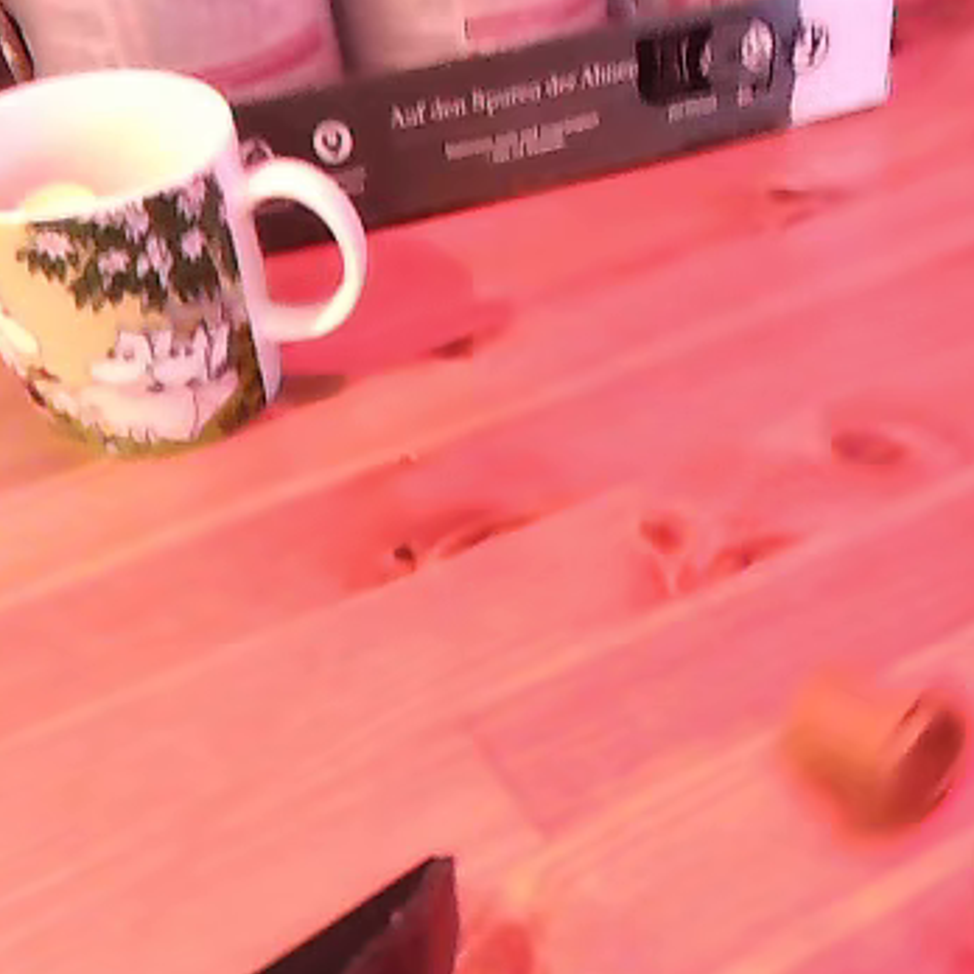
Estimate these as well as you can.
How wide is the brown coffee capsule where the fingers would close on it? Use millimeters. Looks like 38 millimeters.
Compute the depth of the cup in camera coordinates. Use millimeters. 316 millimeters or so.
